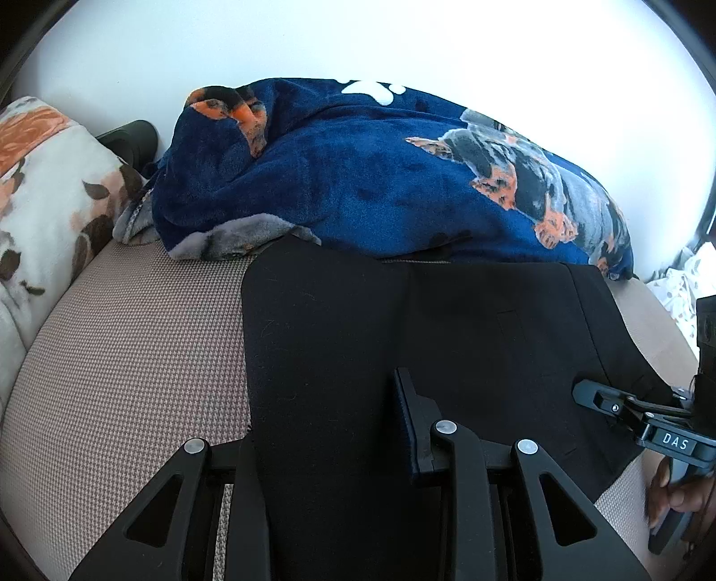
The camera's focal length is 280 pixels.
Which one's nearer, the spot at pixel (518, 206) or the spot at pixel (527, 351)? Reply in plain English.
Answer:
The spot at pixel (527, 351), by the look of it.
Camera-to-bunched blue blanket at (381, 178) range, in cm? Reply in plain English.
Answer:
About 19.9 centimetres.
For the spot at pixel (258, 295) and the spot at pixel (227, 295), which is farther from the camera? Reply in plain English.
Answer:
I think the spot at pixel (227, 295).
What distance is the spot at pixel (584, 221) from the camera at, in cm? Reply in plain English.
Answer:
I'd estimate 25.8 centimetres.
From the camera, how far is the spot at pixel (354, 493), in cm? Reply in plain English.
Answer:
The spot at pixel (354, 493) sits about 8.5 centimetres away.
